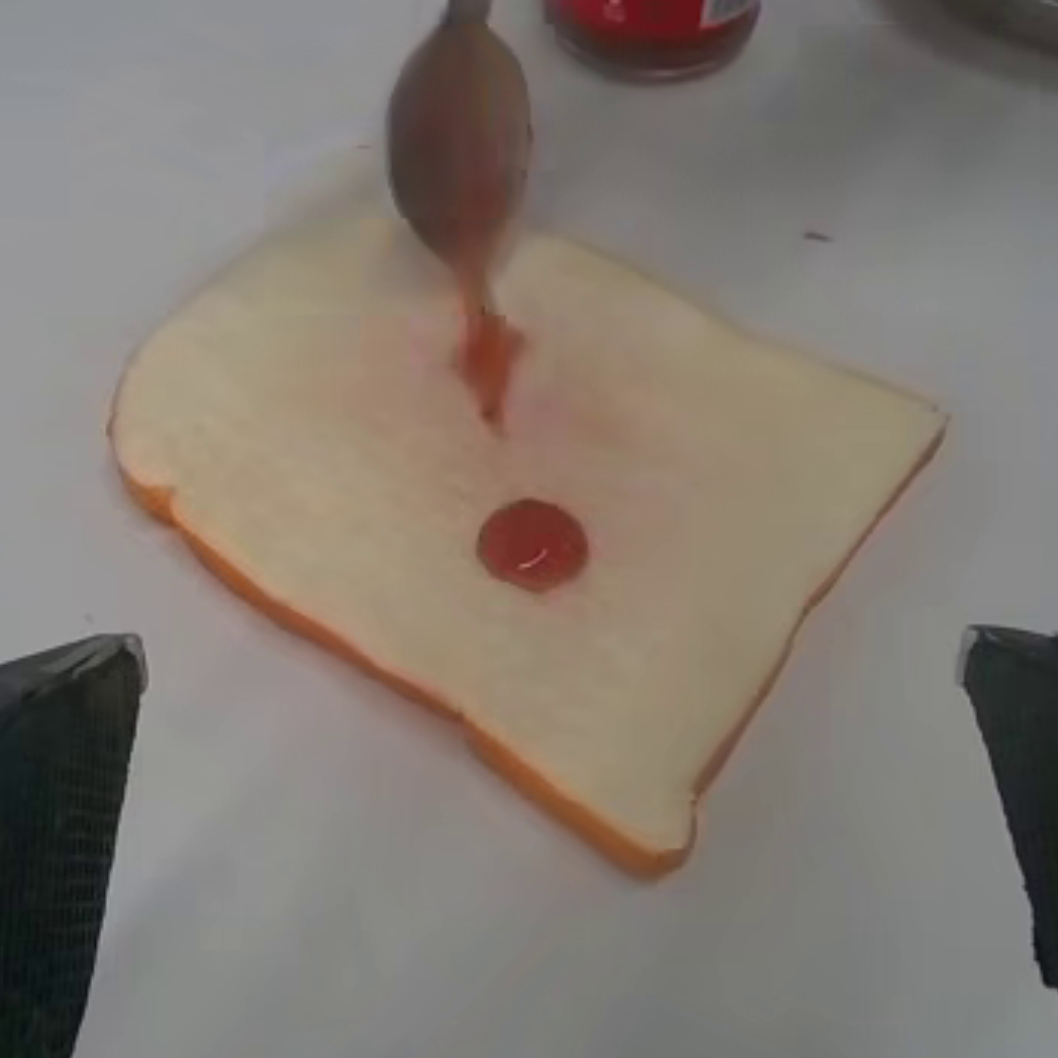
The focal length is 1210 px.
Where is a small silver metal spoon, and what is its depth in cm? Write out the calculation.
Position in the image: (462, 119)
Edges: (386, 125), (532, 125)
Size in pixels = 532 - 386 = 146 px
Physical size ≈ 2.6 cm
Distance from the camera = focal length · physical size / size in pixels = 1210 · 2.6 / 146 = 21.5 cm
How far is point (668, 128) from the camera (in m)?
0.297
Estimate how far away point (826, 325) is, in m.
0.257
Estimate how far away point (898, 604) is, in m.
0.214
